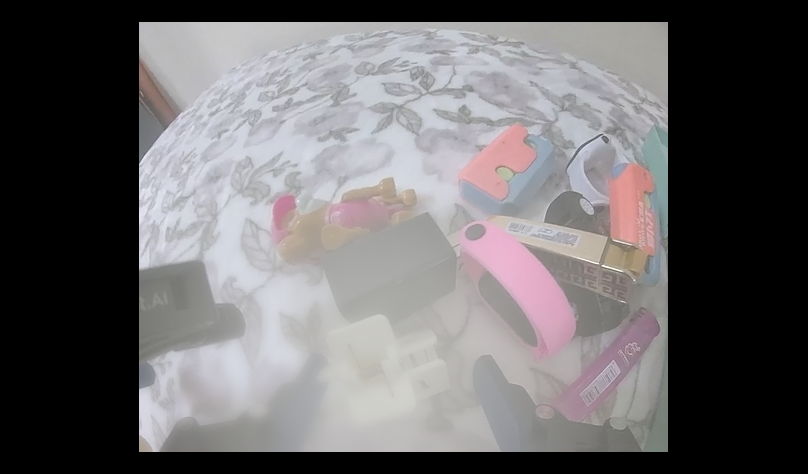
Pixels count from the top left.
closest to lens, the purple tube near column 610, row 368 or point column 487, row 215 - the purple tube near column 610, row 368
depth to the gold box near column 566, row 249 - 9.5cm
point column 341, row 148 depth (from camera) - 20.7cm
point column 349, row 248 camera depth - 10.9cm
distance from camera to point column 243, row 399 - 11.7cm
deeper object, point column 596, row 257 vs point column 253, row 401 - point column 253, row 401
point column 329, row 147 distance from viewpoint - 21.2cm
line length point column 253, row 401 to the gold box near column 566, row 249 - 18.0cm
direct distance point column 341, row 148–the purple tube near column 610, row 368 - 23.2cm
